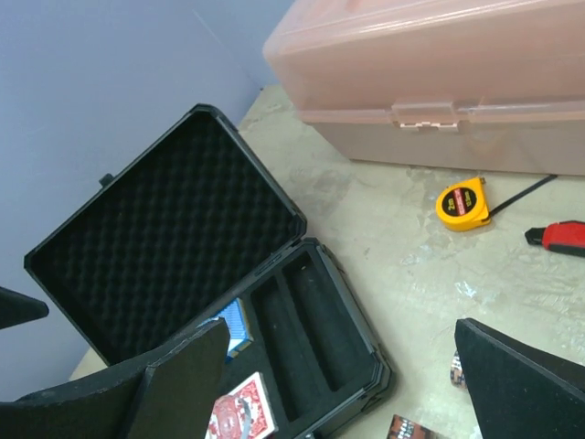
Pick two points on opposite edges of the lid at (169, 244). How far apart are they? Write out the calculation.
Physical size ~ 20.2 cm
Endpoints: (113, 179), (217, 299)
Size in the image = sqrt((217 - 113)**2 + (299 - 179)**2) = 159 px
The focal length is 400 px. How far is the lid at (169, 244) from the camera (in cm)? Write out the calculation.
Depth = focal length * physical size / size in the image = 400 * 20.2 / 159 = 50.8 cm
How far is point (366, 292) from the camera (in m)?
0.475
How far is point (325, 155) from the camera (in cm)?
65.7
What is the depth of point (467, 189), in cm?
45.3
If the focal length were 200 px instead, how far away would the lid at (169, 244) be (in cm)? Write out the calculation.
Depth = focal length * physical size / size in the image = 200 * 20.2 / 159 = 25.4 cm
